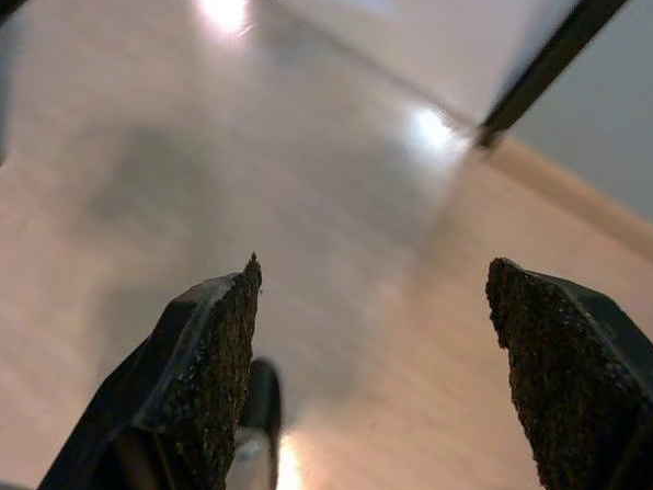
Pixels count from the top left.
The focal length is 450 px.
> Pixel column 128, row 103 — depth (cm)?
It's 78.3 centimetres away.
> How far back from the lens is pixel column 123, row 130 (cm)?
I'd estimate 77.3 centimetres.
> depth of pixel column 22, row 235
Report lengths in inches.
I'd say 27.1 inches.
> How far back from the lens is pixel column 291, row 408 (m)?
That's 0.589 metres.
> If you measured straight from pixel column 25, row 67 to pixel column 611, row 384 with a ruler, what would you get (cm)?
Roughly 97.8 centimetres.
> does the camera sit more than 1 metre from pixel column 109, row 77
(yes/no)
No.
